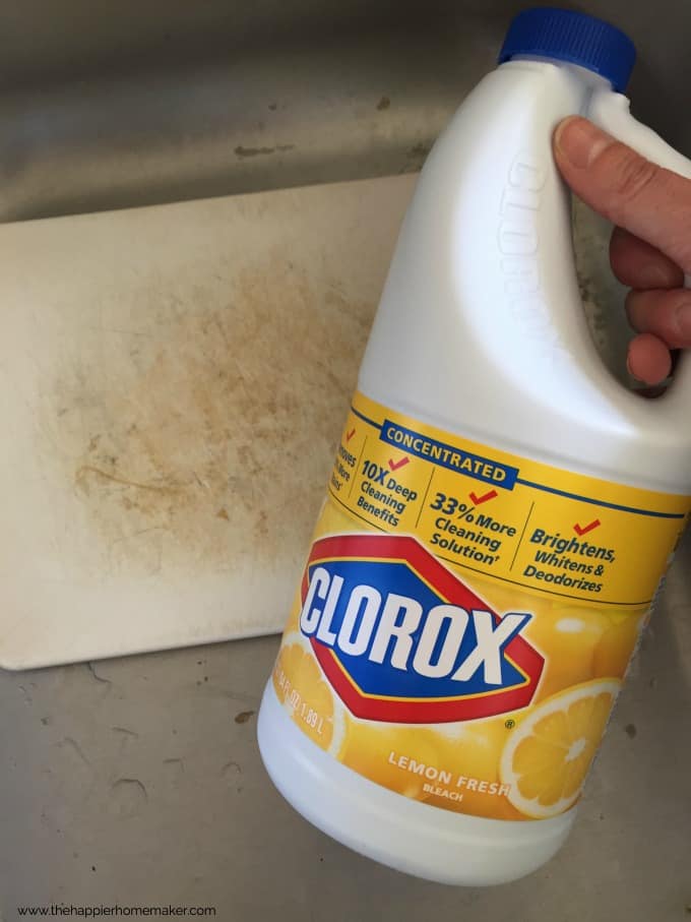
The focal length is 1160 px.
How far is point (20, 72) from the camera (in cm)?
59.2
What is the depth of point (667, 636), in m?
0.571
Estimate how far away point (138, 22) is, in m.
0.578
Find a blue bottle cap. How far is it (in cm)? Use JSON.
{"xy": [572, 42], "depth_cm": 41.6}
